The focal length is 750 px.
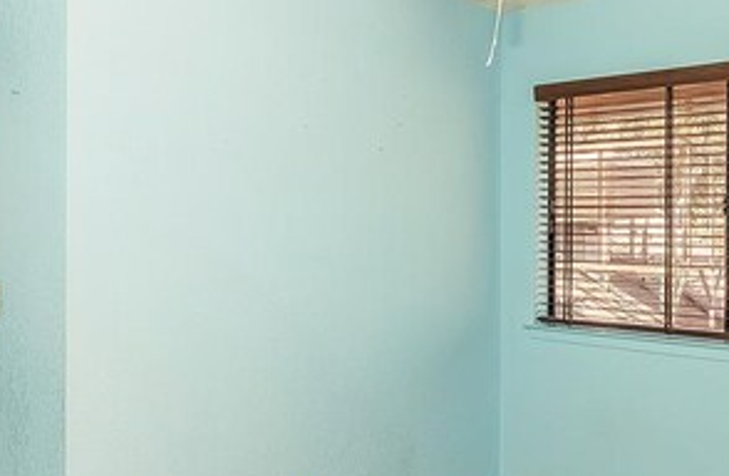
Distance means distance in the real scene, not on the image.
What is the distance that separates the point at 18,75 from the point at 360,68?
1215mm

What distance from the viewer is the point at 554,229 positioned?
359 cm

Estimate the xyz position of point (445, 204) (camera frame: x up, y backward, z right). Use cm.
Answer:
(15, -340, 38)

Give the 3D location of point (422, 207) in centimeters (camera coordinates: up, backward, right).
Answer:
(14, -328, 27)

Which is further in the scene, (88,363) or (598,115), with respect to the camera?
(598,115)

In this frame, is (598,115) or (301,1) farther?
(598,115)

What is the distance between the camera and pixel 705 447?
3.02 meters

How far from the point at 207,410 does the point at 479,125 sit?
1900 mm

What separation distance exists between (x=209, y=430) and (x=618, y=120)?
7.20 ft

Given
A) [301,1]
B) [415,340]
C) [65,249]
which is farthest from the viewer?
[415,340]

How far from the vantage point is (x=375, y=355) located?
306 cm

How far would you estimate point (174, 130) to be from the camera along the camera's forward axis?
2367 mm

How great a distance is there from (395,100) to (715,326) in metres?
1.65

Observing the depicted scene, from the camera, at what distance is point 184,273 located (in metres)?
2.40

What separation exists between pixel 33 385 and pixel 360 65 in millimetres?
1610

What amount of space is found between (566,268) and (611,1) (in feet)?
4.13

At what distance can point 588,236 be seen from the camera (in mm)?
3456

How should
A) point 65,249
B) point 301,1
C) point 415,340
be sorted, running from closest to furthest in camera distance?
point 65,249 → point 301,1 → point 415,340

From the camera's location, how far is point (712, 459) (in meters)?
3.00

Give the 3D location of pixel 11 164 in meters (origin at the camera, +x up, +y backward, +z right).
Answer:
(0.21, -2.32, -1.01)

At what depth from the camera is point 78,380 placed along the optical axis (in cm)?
214

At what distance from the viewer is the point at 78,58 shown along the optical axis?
6.95ft

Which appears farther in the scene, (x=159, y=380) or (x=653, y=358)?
(x=653, y=358)
